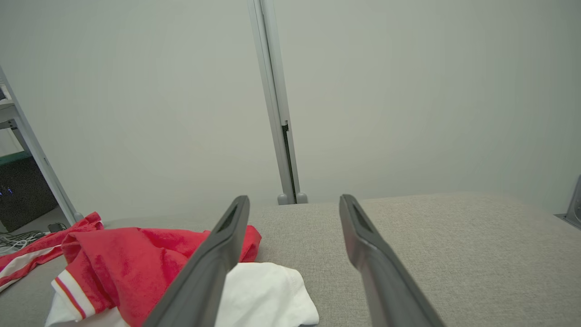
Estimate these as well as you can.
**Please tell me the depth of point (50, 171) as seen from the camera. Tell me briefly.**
About 897mm from the camera.

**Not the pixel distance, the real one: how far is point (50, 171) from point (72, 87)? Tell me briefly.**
Straight line: 406mm.

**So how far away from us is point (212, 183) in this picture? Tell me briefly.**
It's about 828mm away.

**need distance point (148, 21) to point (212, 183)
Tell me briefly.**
Just about 532mm.

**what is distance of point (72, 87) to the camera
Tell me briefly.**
746mm.

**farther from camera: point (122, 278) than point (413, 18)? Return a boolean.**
false

